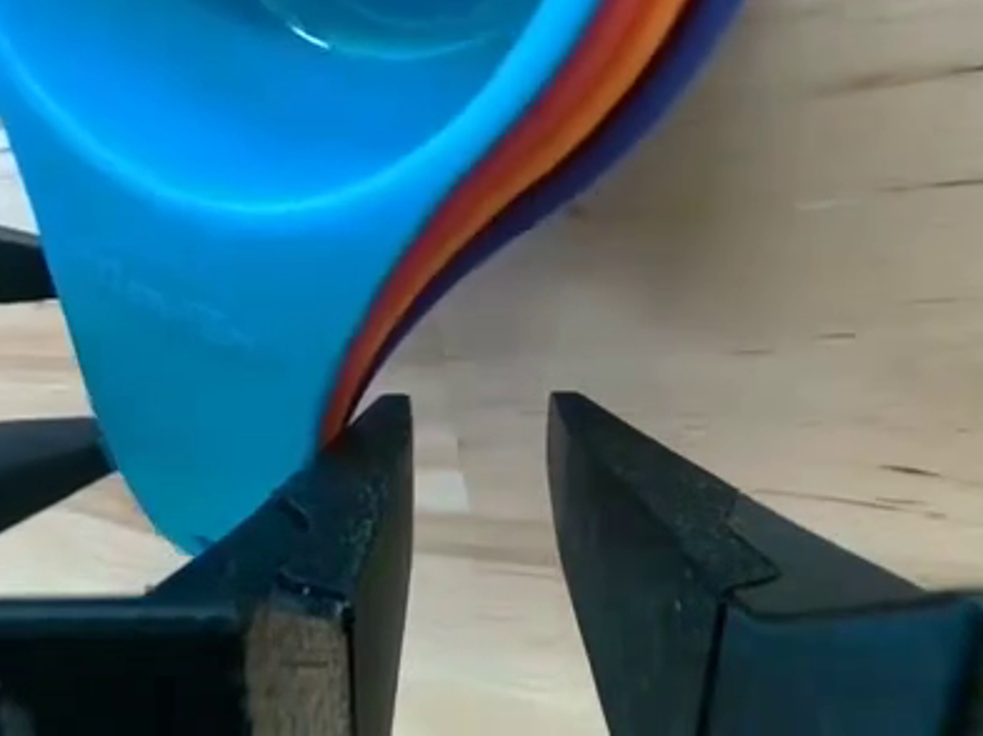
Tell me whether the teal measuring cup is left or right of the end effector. left
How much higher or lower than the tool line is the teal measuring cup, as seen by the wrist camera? up: 5.2 cm
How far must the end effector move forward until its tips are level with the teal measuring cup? 3.2 cm
